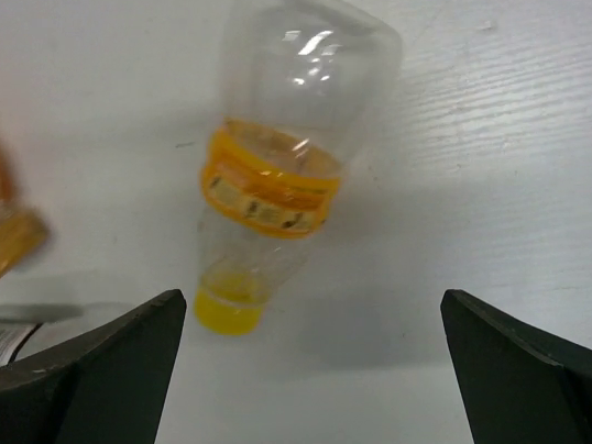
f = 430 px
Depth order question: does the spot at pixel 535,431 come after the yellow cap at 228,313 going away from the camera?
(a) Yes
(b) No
b

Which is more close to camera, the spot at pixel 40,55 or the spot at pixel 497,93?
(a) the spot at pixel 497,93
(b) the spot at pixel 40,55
a

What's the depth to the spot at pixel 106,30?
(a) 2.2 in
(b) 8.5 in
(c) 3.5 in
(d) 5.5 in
b

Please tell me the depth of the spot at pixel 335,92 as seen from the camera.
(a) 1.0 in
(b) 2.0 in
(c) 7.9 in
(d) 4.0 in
c

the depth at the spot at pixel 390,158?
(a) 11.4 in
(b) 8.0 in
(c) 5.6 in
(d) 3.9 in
b

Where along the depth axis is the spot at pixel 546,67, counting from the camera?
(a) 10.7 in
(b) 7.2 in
b

